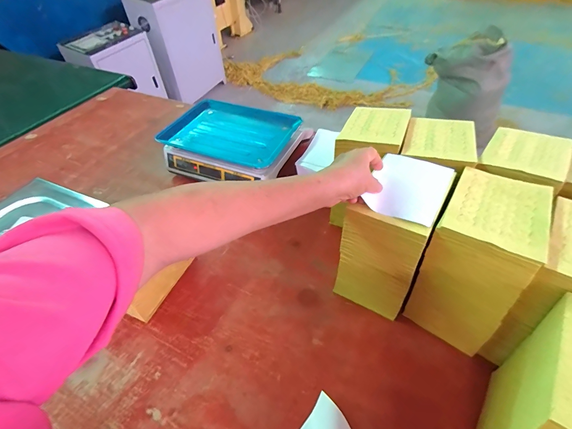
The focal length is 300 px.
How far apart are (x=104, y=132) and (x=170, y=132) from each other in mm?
345

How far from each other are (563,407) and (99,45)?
2.621 metres

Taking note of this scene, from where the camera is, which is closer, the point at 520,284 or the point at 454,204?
the point at 520,284

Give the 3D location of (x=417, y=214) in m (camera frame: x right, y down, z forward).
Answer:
(0.184, 0.000, 0.414)

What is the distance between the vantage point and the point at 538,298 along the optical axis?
0.371m

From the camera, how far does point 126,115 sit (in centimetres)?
103.1

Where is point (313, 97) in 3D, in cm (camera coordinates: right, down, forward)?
(25.4, -109.3, 275.1)

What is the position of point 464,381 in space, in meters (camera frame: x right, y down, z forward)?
(0.267, 0.250, 0.441)

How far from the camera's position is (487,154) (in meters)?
0.506

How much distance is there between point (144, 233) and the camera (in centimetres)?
29.3

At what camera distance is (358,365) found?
467 millimetres

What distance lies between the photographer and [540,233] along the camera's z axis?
37.0 cm

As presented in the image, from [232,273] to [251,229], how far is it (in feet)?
0.981

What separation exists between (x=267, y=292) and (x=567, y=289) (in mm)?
433

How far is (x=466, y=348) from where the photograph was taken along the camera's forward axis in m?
0.470

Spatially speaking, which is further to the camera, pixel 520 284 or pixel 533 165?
pixel 533 165

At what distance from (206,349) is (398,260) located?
1.141ft

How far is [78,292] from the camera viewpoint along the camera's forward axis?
0.705ft

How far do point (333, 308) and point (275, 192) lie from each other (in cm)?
29.9

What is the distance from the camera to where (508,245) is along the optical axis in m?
0.363

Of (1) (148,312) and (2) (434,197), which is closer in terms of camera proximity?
(2) (434,197)

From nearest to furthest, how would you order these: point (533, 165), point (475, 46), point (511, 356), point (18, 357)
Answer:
point (18, 357) → point (511, 356) → point (533, 165) → point (475, 46)

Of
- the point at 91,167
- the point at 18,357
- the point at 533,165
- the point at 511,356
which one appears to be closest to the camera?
the point at 18,357
